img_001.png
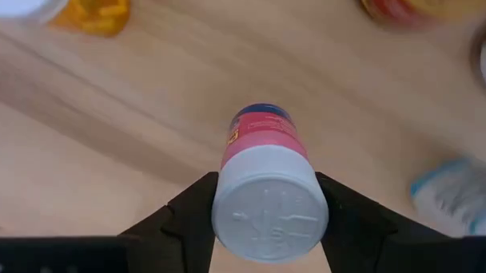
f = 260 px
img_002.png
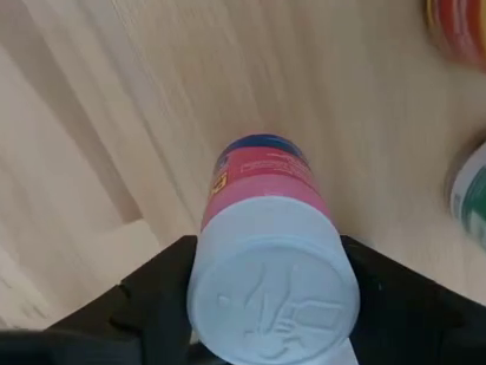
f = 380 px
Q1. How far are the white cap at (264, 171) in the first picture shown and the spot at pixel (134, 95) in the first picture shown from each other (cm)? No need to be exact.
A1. 17 centimetres

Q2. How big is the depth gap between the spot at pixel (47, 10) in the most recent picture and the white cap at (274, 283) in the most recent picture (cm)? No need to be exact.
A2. 10 centimetres

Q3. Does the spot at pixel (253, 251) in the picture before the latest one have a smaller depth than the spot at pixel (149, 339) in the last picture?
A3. No

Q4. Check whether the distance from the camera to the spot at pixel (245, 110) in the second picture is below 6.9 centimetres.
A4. No

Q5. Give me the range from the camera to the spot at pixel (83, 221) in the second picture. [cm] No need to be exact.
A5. 24 centimetres

